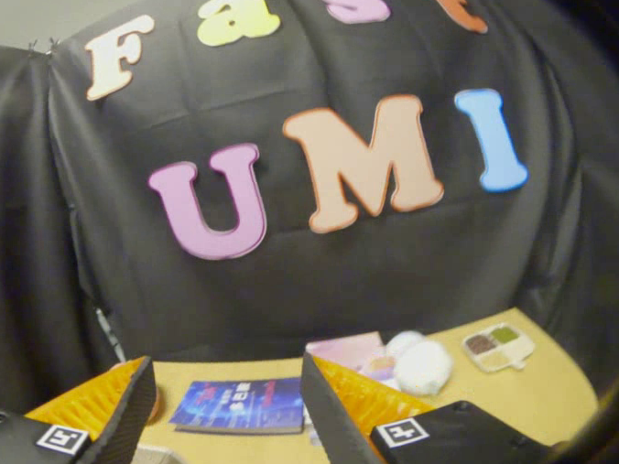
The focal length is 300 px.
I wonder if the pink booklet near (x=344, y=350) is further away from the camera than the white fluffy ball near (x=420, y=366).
Yes

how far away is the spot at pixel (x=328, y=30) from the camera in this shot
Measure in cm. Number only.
64.7

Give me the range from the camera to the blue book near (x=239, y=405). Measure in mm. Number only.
482

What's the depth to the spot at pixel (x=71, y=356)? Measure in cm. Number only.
60.0

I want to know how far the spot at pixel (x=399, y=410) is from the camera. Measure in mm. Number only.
89

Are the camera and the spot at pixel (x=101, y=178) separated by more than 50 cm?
Yes

